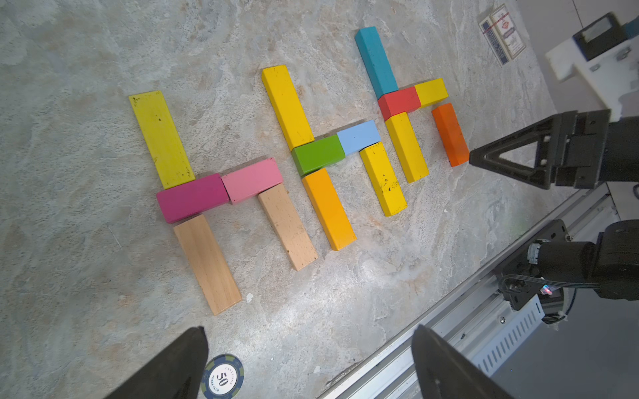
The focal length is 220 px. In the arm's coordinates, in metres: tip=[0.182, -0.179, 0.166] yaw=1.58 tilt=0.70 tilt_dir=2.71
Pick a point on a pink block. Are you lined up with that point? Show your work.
Pink block: pixel (256, 178)
Going straight down, the gripper lands at: (261, 281)
Gap right in the image: about -0.010 m
Gap up in the image: about 0.104 m
Image right, in the arm's axes = (cos(yaw), sin(yaw)) = (cos(1.58), sin(1.58)) = (-0.009, 1.000)
Image up, in the arm's axes = (-sin(yaw), cos(yaw)) = (-1.000, -0.009)
Move = gap right * image right + gap up * image up = -0.010 * (-0.009, 1.000) + 0.104 * (-1.000, -0.009) = (-0.104, -0.011) m
Goal = tip + move = (0.182, -0.179) + (-0.104, -0.011) = (0.078, -0.190) m
Length of the move = sqrt((-0.104)^2 + (-0.011)^2) = 0.105 m
Lined up (within 0.02 m)? 0.105 >= 0.02, so no
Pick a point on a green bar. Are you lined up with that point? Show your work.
Green bar: pixel (318, 154)
Going straight down, the gripper lands at: (261, 281)
Gap right in the image: about 0.062 m
Gap up in the image: about 0.137 m
Image right, in the arm's axes = (cos(yaw), sin(yaw)) = (cos(1.58), sin(1.58)) = (-0.009, 1.000)
Image up, in the arm's axes = (-sin(yaw), cos(yaw)) = (-1.000, -0.009)
Move = gap right * image right + gap up * image up = 0.062 * (-0.009, 1.000) + 0.137 * (-1.000, -0.009) = (-0.138, 0.061) m
Goal = tip + move = (0.182, -0.179) + (-0.138, 0.061) = (0.044, -0.118) m
Length of the move = sqrt((-0.138)^2 + 0.061^2) = 0.151 m
Lined up (within 0.02 m)? 0.151 >= 0.02, so no
